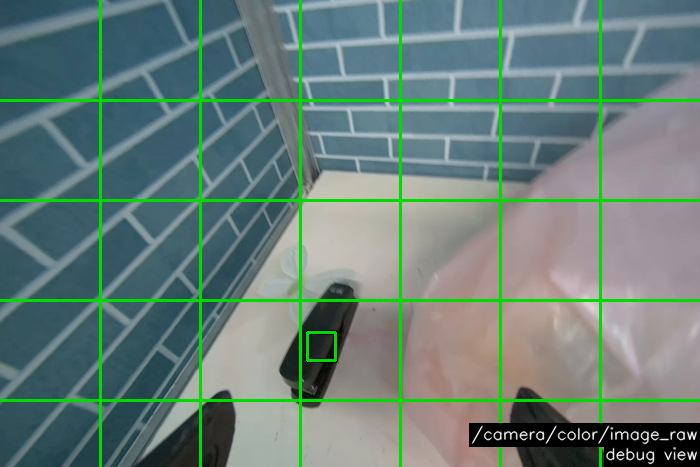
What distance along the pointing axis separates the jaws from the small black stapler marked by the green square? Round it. 12 cm.
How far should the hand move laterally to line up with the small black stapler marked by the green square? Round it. Left: 4 cm.
